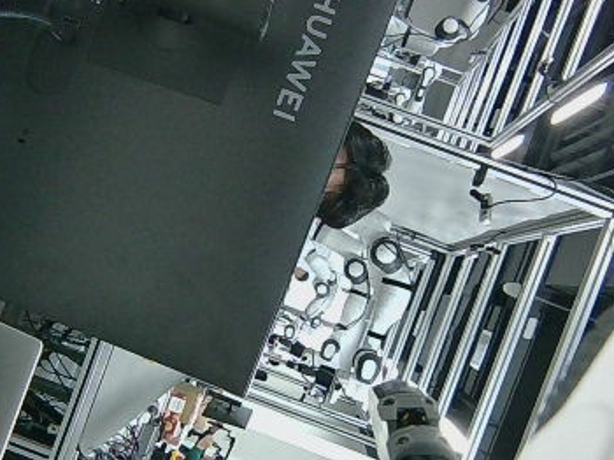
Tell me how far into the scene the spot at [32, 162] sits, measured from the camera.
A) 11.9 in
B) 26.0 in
B
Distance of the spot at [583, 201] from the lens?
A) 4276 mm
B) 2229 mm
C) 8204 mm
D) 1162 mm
B
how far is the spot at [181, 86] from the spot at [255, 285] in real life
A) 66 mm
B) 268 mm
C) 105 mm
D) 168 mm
D
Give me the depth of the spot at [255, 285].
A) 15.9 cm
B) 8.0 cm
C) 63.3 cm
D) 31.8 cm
C
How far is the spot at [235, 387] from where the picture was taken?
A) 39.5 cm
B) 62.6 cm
B
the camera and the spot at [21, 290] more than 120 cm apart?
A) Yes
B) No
B
